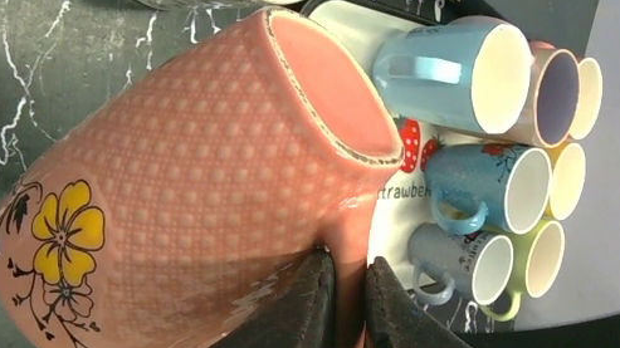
Sliding a ruler held flat across the picture from its top edge downward, which of the blue mug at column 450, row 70 or the handle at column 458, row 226 does the ruler reach first?
Answer: the blue mug
If a loop walks image rows from top to bottom, which of the blue mug or the handle does it hit first?
Answer: the blue mug
If the handle gets towed away from the middle of the image, which side goes first, right or left?
Answer: right
